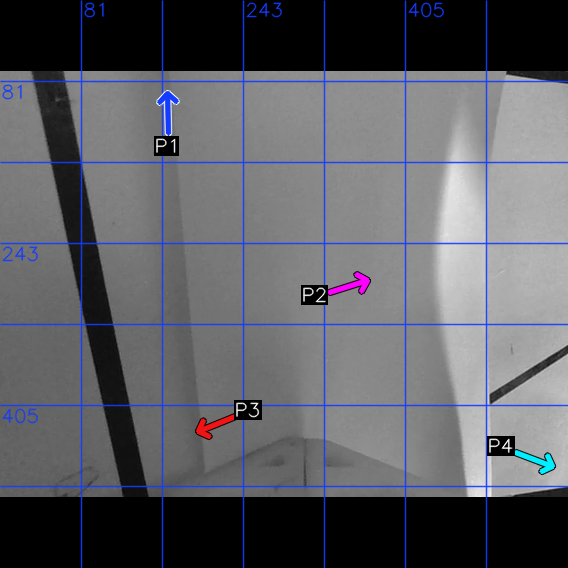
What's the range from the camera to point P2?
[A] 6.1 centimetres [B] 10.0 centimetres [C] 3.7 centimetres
[B] 10.0 centimetres
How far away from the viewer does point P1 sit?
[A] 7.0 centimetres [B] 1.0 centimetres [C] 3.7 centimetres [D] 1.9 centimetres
[A] 7.0 centimetres
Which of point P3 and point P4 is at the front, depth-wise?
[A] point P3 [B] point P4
[A] point P3
